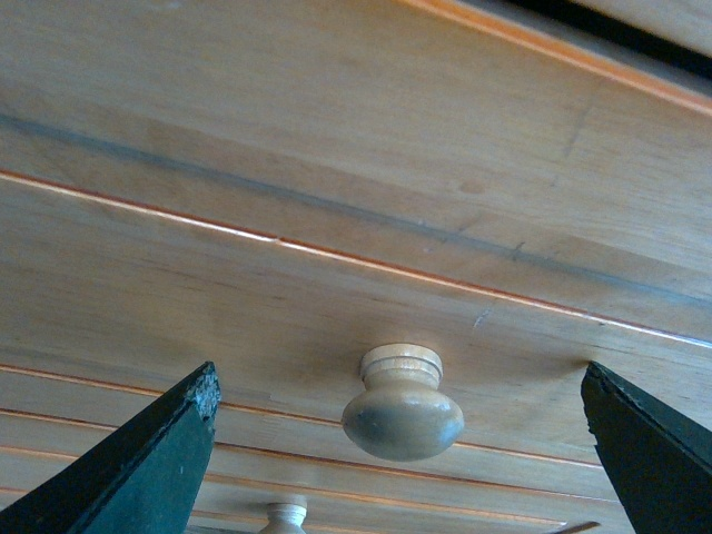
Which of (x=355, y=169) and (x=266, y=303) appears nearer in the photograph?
(x=355, y=169)

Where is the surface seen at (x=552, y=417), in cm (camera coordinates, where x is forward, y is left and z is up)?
(12.2, -5.4, -4.0)

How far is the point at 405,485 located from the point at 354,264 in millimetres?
134

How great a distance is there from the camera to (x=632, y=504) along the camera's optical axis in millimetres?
84

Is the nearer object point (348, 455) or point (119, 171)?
point (119, 171)

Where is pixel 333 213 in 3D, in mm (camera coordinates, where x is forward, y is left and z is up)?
(70, 4, 9)

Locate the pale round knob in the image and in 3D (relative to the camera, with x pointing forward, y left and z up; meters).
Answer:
(402, 407), at (0.085, -0.009, -0.026)

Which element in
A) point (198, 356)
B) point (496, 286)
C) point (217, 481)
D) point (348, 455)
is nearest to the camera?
point (496, 286)

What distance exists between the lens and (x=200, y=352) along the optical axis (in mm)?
104

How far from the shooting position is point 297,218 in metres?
0.071

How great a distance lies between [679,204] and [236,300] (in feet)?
0.253

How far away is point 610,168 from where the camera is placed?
0.202 ft

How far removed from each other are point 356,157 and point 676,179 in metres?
0.046

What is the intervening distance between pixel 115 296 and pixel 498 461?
0.423 ft

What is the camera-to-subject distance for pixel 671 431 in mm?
74

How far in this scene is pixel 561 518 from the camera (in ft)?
0.692

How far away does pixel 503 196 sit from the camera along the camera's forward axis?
66 mm

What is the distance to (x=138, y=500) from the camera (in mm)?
70
